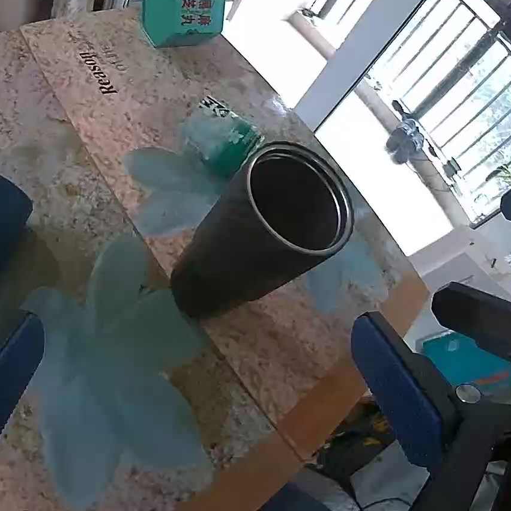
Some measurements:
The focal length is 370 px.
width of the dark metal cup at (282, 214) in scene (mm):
69
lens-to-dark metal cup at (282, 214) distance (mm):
263
